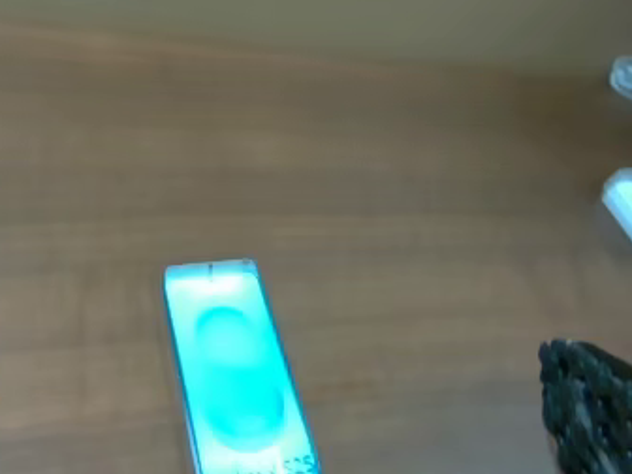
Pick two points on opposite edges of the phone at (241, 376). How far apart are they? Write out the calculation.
Real size ≈ 6.7 cm
Edges: (182, 389), (287, 367)
Size in pixels = √((287 − 182)² + (389 − 367)²) = 107 px
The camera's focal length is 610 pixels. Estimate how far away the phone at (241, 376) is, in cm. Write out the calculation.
Depth = focal length × real size ÷ size in pixels = 610 × 6.7 ÷ 107 = 38.2 cm
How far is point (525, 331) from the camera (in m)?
0.47
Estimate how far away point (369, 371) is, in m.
0.41
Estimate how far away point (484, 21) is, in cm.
72.5
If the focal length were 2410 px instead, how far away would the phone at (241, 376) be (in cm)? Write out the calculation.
Depth = focal length × real size ÷ size in pixels = 2410 × 6.7 ÷ 107 = 150.9 cm
